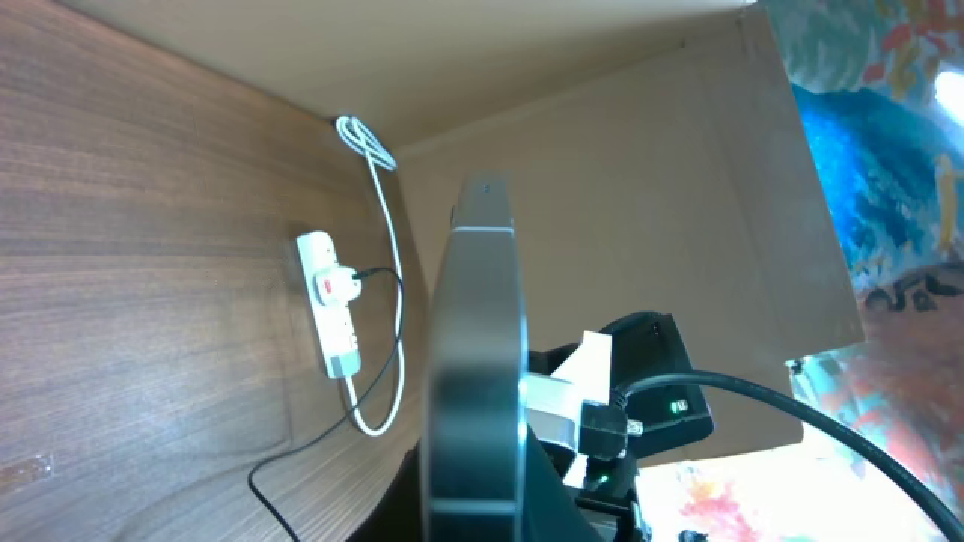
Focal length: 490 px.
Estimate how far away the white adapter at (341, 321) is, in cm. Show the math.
Actual span ≈ 20.4 cm
Endpoints: (321, 231), (353, 374)
Apparent span = sqrt((353 - 321)^2 + (374 - 231)^2) = 147 px
Depth = focal length * actual span / apparent span = 490 * 20.4 / 147 = 68.0 cm
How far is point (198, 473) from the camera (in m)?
0.438
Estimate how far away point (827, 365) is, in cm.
206.6
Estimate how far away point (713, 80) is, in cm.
90.2
